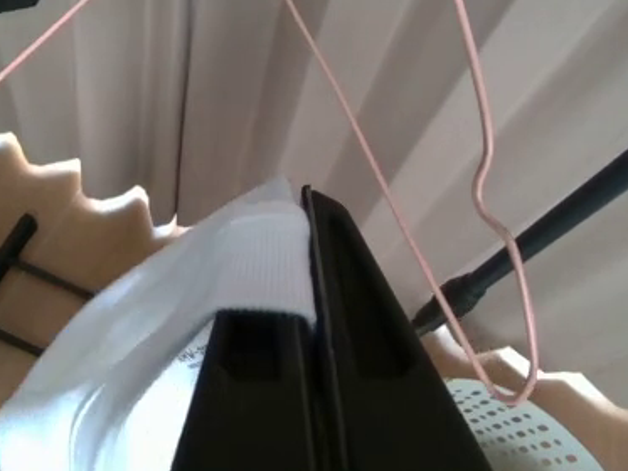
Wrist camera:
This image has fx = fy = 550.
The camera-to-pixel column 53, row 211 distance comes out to 1.24 m.
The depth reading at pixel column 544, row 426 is 1.09 m.
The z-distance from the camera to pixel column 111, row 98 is 1.05 m.
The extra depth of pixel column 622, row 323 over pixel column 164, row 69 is 0.17 m.
